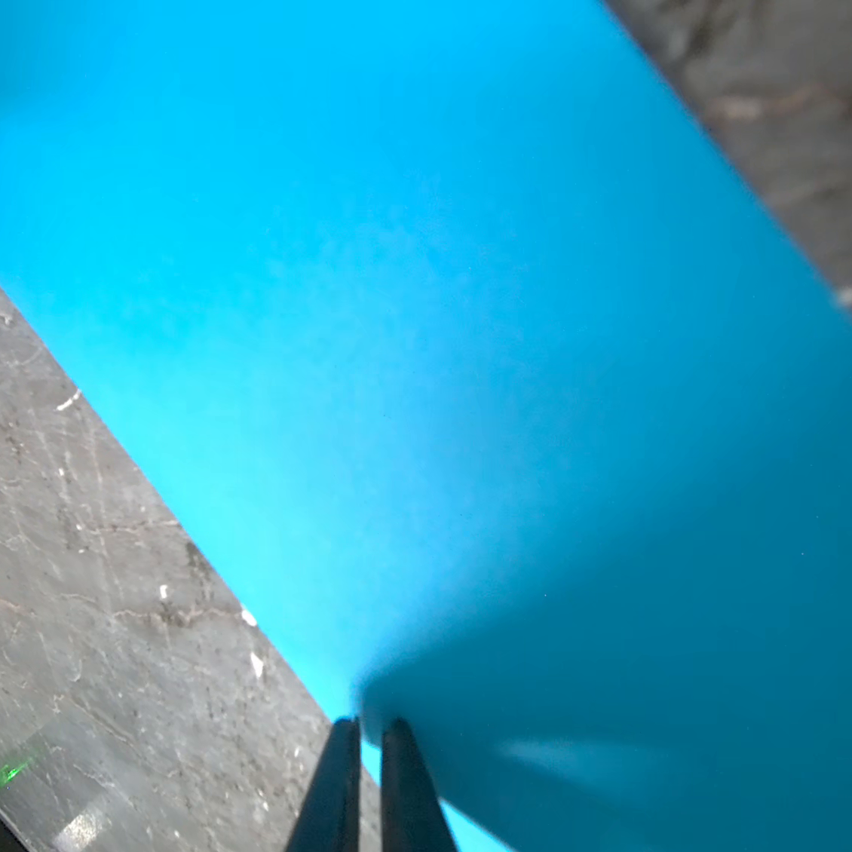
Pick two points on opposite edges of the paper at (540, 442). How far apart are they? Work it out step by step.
Actual size ~ 9.8 cm
Edges: (280, 653), (789, 241)
Apparent size = sqrt((789 - 280)**2 + (653 - 241)**2) = 655 px
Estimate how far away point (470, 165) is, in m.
0.057
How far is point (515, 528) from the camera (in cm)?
7.0
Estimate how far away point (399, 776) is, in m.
0.076
